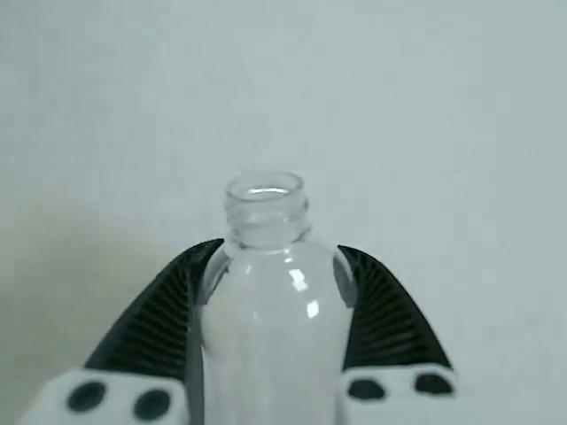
What margin of depth does the point at (167, 346) have over the point at (49, 406) in cm? Format: JSON
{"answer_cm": 2.0}
What's the depth of the point at (140, 411) in this frame in cm? Format: JSON
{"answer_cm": 7.4}
Would you say the point at (355, 387) sits under 4.5 cm away from the camera? Format: JSON
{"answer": false}
How far do you reckon the point at (163, 349) is from the point at (97, 387) in cm? Format: JSON
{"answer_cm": 1.6}
